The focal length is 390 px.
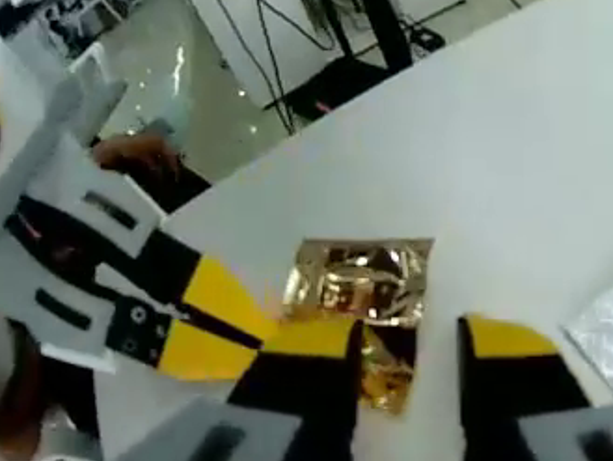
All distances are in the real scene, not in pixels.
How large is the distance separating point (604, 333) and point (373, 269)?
0.287 ft

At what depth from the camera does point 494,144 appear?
162 mm

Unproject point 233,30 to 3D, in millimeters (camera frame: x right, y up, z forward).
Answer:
(-337, 792, 1450)

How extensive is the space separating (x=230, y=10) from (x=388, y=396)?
1.588 meters

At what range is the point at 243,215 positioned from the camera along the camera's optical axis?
0.709 ft

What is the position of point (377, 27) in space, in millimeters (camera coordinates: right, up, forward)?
(92, 287, 493)

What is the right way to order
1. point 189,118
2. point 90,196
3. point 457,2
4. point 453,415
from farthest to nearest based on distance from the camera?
point 189,118 > point 457,2 > point 90,196 > point 453,415

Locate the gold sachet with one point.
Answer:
(362, 282)

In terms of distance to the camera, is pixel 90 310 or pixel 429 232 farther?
pixel 429 232

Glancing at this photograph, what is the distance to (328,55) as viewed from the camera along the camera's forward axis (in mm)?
1553

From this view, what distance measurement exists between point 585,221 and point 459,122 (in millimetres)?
86

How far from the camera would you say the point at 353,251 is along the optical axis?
15.6cm

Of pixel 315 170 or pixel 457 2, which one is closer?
pixel 315 170

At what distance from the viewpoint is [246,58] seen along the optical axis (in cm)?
155.2

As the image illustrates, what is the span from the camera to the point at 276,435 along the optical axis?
65 millimetres

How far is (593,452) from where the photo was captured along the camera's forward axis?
4.0cm

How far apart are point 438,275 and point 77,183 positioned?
0.488ft

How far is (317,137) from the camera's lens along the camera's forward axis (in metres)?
0.226
